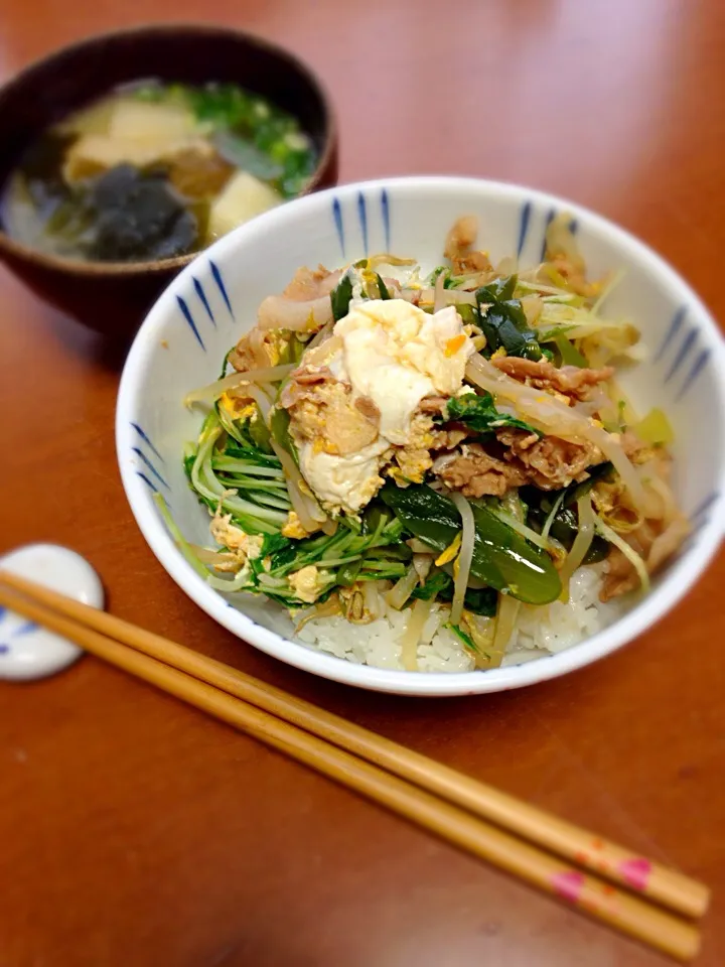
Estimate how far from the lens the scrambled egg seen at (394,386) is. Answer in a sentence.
The range from the camera to the scrambled egg seen at (394,386) is 260 millimeters.
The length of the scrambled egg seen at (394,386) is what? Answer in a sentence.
From one end to the other, the scrambled egg seen at (394,386) is roughly 60 millimeters.
